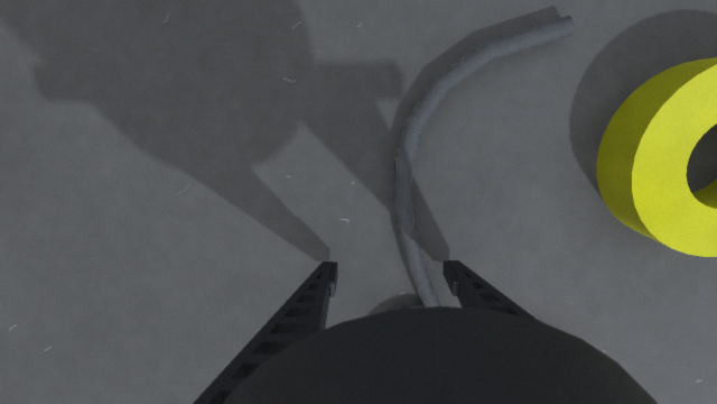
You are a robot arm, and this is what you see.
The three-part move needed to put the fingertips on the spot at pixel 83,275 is 13.2 centimetres to the left, 0.8 centimetres down and 0.6 centimetres forward.
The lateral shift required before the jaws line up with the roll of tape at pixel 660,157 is 8.6 centimetres to the right.
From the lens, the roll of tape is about 11.6 centimetres away.
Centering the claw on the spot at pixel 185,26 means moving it 7.4 centimetres to the left and 9.1 centimetres up.
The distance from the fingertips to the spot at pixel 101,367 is 14.5 centimetres.
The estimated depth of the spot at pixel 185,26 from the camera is 12.7 centimetres.
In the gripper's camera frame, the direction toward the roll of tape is up.
